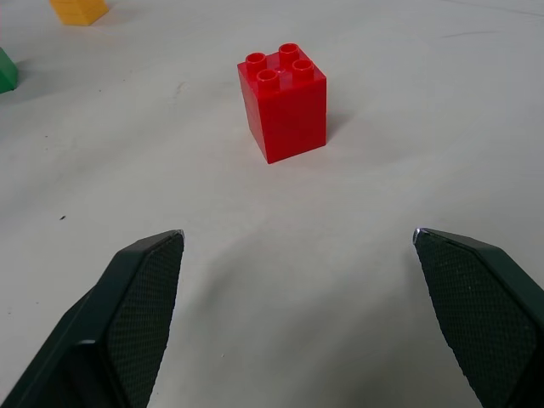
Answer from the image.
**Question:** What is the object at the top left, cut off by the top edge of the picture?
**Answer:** A yellow-orange block

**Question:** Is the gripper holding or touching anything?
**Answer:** No, the gripper is open and there is nothing between its fingers.

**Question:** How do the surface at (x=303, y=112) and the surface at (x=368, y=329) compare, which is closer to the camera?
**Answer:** The surface at (x=368, y=329) is nearer.

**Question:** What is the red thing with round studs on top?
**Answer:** A toy building brick

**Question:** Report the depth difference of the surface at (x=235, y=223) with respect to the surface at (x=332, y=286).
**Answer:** 2.3 cm farther.

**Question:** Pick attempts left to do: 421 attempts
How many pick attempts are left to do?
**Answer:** There are 421 pick attempts left to do.

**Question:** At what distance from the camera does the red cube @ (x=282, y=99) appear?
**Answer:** 13.7 cm or so.

